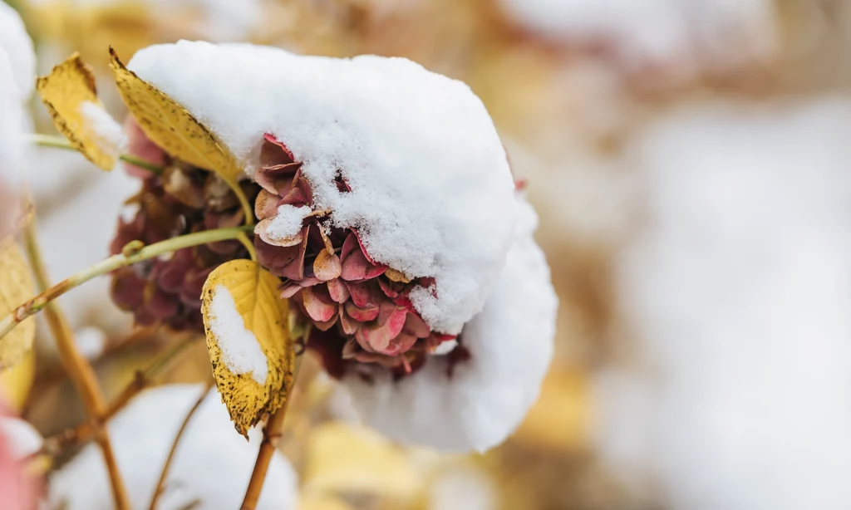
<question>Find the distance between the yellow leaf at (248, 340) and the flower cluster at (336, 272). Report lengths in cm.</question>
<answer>4.0 centimeters.</answer>
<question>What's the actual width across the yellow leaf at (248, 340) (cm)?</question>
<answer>2.9 centimeters.</answer>
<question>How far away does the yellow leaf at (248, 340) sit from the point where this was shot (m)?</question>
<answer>0.309 meters.</answer>
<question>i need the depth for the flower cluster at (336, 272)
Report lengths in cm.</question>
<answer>30.2 centimeters.</answer>
